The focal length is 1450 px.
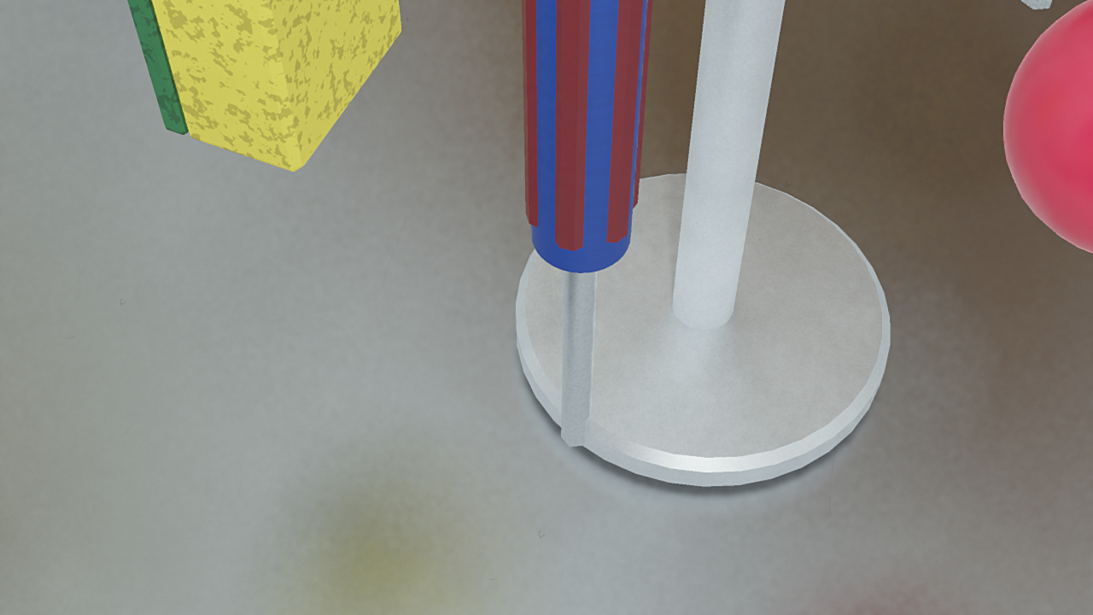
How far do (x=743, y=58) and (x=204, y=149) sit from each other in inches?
9.00

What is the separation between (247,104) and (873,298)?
21.4 cm

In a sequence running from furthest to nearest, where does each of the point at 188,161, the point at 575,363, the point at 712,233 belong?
1. the point at 188,161
2. the point at 712,233
3. the point at 575,363

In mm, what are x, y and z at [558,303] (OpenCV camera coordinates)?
(4, -1, 450)

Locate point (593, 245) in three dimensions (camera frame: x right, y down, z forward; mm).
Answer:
(8, -10, 243)

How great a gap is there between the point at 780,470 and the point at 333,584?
0.13 metres

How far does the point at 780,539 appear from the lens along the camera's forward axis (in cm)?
41.6

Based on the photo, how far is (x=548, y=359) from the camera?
0.44 m

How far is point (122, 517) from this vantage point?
1.379 feet

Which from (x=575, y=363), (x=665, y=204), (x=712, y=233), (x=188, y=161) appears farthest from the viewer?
(x=188, y=161)

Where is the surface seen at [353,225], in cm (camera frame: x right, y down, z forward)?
(-6.5, -2.8, 48.8)

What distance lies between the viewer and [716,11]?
13.70 inches

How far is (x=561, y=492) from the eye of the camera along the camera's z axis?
1.395 ft

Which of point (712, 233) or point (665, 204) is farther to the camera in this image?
point (665, 204)

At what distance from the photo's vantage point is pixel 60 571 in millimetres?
410

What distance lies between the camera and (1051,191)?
11.39 inches

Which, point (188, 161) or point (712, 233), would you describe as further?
point (188, 161)

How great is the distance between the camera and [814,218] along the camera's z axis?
471 millimetres

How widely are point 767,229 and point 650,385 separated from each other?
2.89 inches

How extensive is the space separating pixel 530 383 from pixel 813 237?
0.10 m

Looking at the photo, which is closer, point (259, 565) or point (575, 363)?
point (575, 363)

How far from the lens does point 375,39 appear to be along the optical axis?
35.6 cm

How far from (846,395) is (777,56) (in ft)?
0.53
